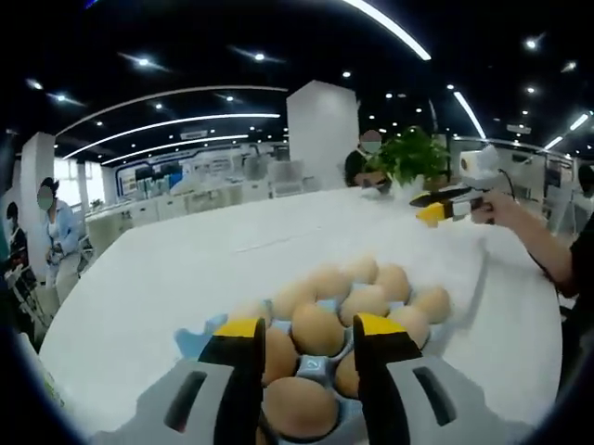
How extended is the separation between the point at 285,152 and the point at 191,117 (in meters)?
2.723

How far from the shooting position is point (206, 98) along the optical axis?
3.209 metres

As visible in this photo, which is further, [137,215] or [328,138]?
[328,138]

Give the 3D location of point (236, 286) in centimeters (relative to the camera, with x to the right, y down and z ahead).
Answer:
(-10.5, 9.2, 28.1)

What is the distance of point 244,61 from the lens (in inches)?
91.16

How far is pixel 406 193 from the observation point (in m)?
0.770

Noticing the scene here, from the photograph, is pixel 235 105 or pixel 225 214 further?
pixel 235 105

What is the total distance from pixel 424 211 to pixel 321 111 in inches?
135.76

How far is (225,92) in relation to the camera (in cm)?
317.3

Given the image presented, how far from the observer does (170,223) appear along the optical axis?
711mm

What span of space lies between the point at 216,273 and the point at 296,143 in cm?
386.0

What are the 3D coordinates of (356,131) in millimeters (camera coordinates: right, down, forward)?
(1038, -1892, 3497)

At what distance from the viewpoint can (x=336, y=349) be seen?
0.126 m

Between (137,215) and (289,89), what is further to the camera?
(289,89)

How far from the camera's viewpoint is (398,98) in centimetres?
341.4

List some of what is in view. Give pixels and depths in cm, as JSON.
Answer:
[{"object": "egg tray", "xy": [195, 339], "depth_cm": 14.4}]

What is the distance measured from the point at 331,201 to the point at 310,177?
234.6 centimetres

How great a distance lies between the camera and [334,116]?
126.75 inches
